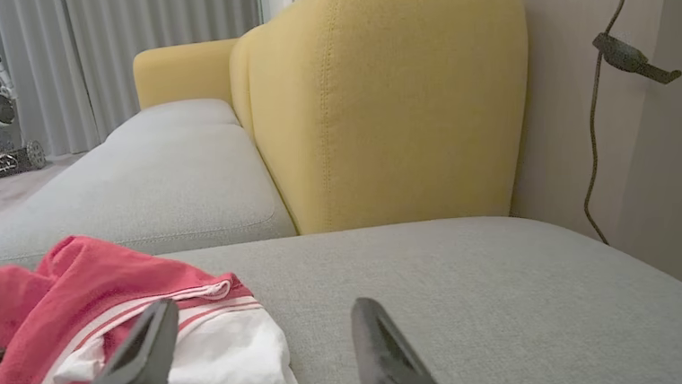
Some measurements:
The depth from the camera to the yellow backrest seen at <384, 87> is 2 feet.
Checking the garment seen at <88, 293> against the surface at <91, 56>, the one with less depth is the garment seen at <88, 293>.
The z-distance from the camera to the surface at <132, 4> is 11 feet.
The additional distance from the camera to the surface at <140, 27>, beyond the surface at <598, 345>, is 10 feet.
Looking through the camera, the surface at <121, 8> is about 11 feet away.
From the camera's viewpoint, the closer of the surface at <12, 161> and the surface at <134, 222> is the surface at <134, 222>.
